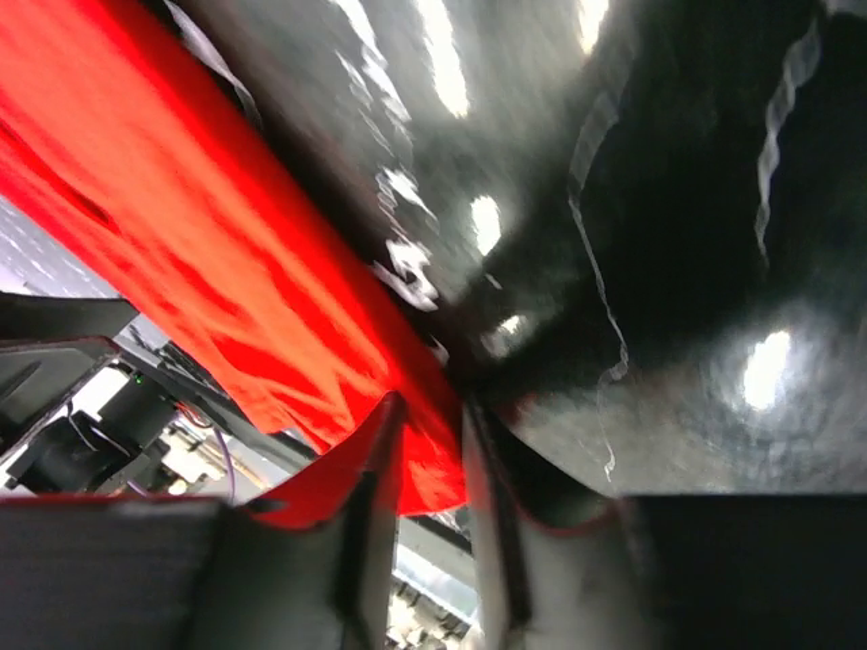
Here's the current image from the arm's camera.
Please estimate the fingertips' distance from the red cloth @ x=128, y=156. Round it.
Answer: 10 cm from the fingertips.
